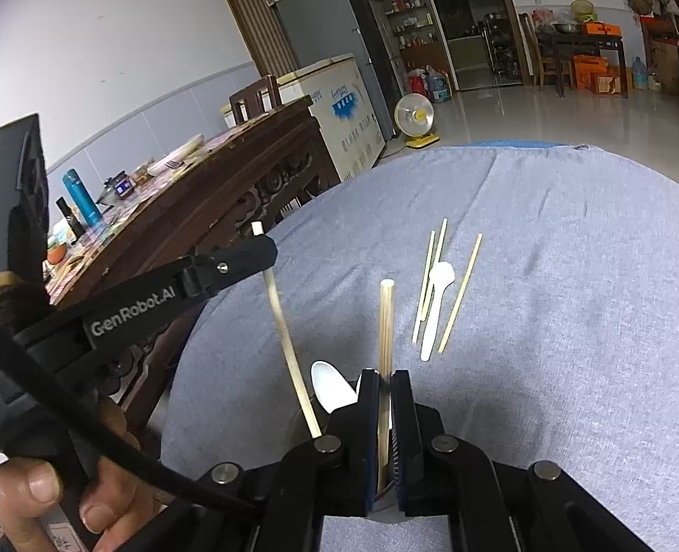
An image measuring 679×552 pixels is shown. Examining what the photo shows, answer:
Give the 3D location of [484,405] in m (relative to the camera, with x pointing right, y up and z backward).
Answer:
(0.121, -0.110, -0.244)

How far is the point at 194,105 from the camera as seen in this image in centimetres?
164.8

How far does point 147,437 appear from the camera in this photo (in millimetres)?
432

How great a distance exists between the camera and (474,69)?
4.065 metres

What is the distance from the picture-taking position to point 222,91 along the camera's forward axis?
6.031ft

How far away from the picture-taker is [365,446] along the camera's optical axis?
8.0cm

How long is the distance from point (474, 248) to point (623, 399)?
0.261 metres

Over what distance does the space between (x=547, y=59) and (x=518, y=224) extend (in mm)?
4012

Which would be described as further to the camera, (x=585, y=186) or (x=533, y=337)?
(x=585, y=186)

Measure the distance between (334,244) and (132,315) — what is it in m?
0.461

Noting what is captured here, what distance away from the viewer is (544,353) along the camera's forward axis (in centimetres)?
25.3

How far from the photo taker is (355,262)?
18.68 inches

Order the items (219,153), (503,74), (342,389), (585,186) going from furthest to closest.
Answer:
(503,74) > (219,153) > (585,186) > (342,389)

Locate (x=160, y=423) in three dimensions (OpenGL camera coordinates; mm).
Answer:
(-306, -236, -450)

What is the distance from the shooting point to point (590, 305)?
0.264 metres

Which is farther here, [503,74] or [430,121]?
[503,74]

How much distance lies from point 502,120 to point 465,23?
2.619 m

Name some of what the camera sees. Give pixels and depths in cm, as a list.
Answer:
- blue-grey tablecloth (590, 344): 23.5 cm
- white spoon bowl (329, 393): 15.2 cm
